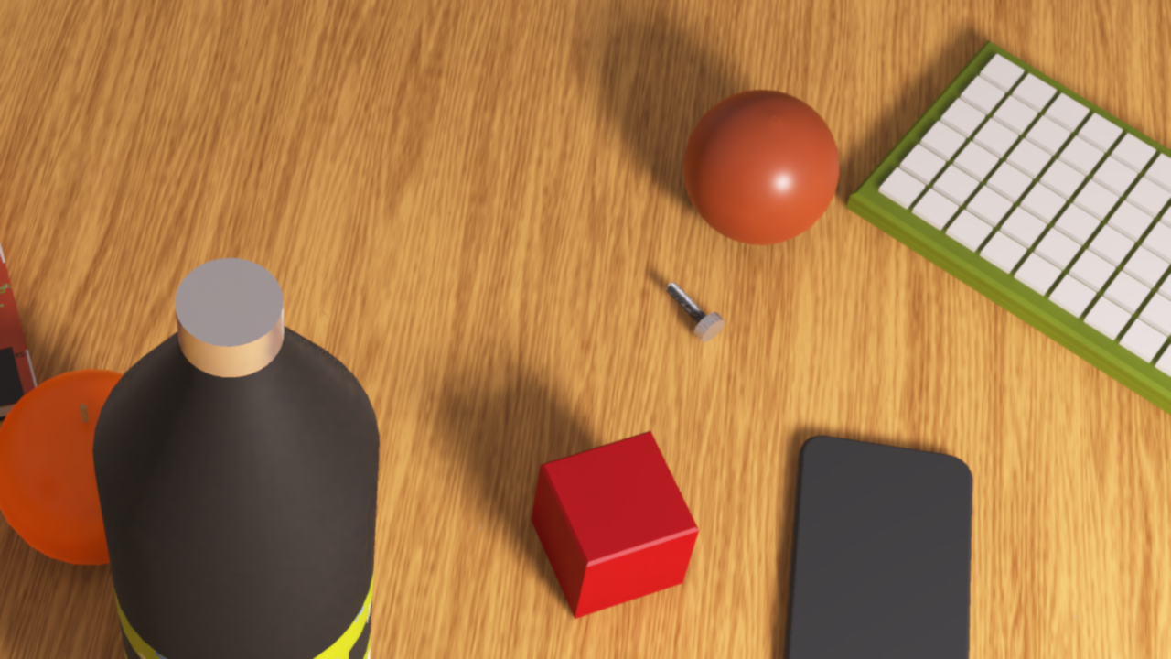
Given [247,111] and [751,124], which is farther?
[247,111]

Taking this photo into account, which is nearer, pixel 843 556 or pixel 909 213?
pixel 843 556

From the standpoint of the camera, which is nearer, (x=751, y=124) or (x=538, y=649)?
(x=538, y=649)

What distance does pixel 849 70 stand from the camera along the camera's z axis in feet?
3.592

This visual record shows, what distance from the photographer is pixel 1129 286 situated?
101.7 centimetres

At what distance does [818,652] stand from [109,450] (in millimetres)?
359

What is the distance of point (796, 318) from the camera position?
1008 mm

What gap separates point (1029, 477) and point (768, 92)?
210 mm

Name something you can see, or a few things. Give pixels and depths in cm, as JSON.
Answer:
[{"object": "ball", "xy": [761, 167], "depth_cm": 97.3}, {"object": "cube", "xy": [613, 523], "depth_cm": 88.1}]

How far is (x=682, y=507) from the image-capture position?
889 mm

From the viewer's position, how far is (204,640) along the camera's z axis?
0.693 m

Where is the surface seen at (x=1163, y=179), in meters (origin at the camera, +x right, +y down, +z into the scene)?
(0.280, -0.072, 1.055)

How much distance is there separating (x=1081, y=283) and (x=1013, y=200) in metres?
0.053

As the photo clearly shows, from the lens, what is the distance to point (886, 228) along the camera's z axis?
3.398 ft

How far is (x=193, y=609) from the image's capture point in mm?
675

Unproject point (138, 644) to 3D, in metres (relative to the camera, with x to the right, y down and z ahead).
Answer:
(-0.149, 0.105, 0.728)

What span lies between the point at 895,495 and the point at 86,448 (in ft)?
1.136

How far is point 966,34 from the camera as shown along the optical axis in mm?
1117
